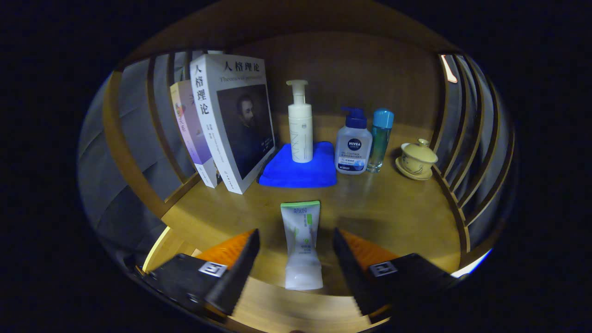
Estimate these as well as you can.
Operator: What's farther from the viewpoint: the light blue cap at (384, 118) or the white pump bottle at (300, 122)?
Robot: The white pump bottle.
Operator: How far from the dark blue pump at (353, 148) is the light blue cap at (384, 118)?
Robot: 8 cm.
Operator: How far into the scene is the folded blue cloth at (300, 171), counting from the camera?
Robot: 26 cm.
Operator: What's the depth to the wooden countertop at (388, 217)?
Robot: 18 cm.
